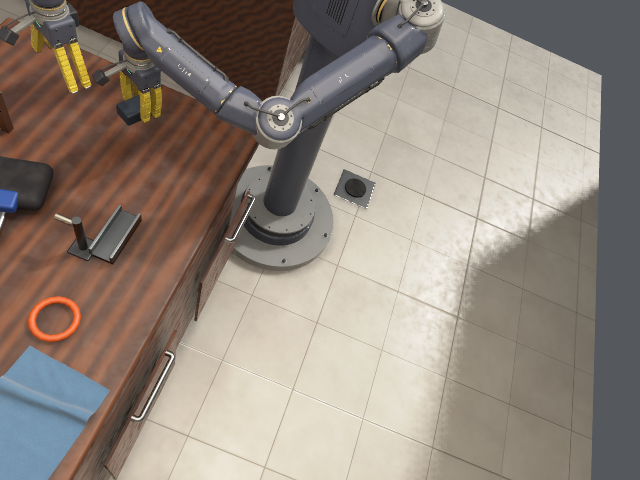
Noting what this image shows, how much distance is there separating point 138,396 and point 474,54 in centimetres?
294.6

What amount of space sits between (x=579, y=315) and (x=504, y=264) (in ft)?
1.437

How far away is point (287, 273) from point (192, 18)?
126.3 cm

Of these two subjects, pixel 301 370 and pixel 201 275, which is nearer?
pixel 201 275

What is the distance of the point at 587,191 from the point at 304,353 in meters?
2.009

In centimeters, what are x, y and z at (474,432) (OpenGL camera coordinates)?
(63.5, -79.1, -215.3)

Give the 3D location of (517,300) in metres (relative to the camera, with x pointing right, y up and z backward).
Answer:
(0.957, -0.293, -2.540)

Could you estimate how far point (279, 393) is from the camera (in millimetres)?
2030

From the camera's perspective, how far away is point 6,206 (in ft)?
3.913

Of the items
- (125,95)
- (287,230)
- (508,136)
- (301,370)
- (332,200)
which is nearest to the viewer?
(125,95)

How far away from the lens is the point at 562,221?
288.3 centimetres

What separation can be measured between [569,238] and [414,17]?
80.21 inches

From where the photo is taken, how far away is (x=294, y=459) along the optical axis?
1.925 m

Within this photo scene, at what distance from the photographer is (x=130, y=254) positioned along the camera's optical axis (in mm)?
1272

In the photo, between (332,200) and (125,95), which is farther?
(332,200)

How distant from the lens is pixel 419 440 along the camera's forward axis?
2.079 metres

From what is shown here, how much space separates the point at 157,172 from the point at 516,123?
8.141 feet

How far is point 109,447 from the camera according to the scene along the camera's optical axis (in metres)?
1.483

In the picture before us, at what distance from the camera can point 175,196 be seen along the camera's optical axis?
4.536ft

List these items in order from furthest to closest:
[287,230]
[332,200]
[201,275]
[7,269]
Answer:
[332,200] → [287,230] → [201,275] → [7,269]

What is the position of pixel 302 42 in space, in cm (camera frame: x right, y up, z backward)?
(-9.4, 105.6, -280.3)

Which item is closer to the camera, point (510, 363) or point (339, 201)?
point (510, 363)

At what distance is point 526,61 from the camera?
11.628 ft
